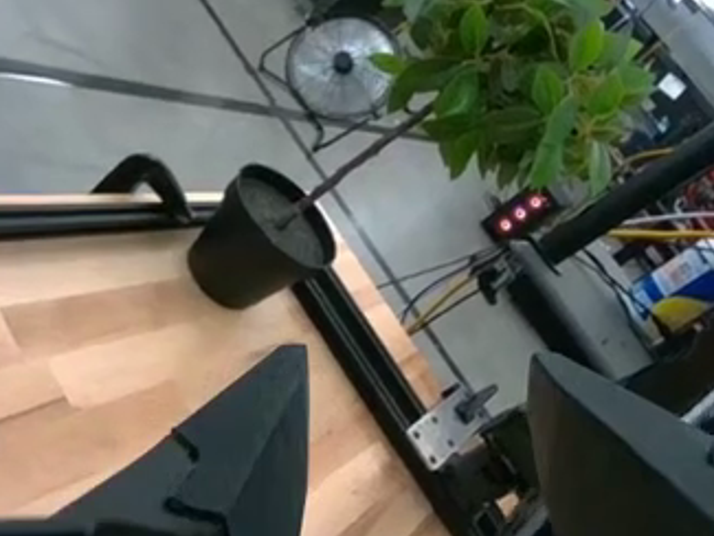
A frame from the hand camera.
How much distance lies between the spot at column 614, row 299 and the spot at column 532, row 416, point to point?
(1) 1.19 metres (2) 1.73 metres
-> (1)
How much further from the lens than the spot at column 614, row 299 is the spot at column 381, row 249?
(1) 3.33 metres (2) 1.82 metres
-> (2)
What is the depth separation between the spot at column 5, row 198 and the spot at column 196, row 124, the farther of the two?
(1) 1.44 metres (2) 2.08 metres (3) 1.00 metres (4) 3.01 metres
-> (2)
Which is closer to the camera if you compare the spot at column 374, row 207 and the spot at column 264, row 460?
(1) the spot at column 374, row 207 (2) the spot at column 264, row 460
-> (2)
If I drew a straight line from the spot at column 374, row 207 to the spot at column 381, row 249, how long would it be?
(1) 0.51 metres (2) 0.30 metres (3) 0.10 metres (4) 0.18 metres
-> (2)
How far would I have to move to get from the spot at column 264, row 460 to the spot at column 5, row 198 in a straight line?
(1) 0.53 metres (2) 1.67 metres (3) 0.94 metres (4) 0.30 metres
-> (1)
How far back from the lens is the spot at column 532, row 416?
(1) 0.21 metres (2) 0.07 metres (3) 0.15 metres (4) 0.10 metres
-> (4)
